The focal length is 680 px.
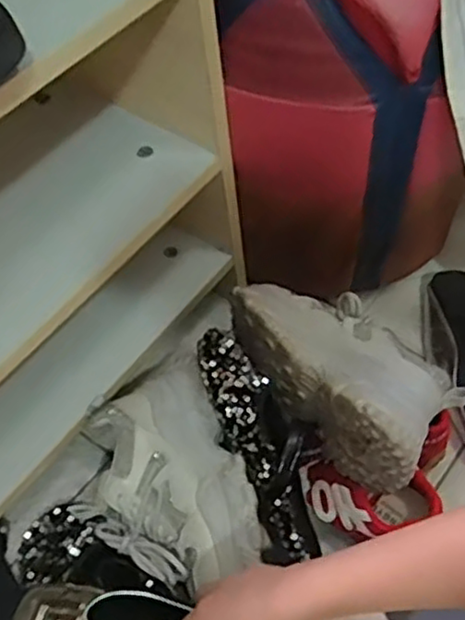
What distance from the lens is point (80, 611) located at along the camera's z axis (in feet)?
1.858

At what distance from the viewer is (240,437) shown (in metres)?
0.603

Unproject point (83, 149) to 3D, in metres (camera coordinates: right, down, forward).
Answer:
(-0.133, -0.146, 0.682)

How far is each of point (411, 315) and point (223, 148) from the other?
32.7cm

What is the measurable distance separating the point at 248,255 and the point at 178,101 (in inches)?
7.90

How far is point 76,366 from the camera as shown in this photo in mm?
757

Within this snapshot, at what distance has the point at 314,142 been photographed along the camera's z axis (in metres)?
0.632

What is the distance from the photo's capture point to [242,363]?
2.026ft

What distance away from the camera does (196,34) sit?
1.863 ft

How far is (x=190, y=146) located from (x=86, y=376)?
27.2cm

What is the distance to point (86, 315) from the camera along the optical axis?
0.754 metres

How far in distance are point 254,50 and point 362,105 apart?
0.098 m

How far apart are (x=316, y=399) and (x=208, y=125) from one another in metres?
0.267

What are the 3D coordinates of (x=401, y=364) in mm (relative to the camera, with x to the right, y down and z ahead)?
(157, 51, 606)

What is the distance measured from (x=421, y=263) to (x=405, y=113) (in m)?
0.294

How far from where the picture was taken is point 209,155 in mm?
660

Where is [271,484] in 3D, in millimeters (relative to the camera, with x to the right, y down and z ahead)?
(37, 160, 605)

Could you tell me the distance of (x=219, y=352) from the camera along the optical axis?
0.613m
